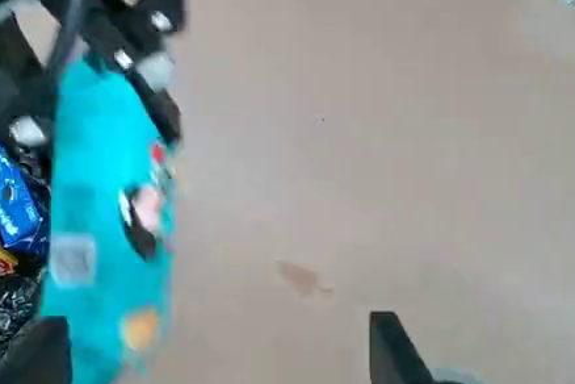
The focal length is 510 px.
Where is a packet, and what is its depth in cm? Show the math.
Position in the image: (108, 230)
Endpoints: (50, 228), (169, 237)
Size in pixels = √((169 - 50)² + (237 - 228)²) = 119 px
True size ≈ 4.1 cm
Depth = focal length × true size / size in pixels = 510 × 4.1 / 119 = 17.6 cm
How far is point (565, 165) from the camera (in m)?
0.56
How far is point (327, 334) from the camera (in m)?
0.55
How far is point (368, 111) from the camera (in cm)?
63.1
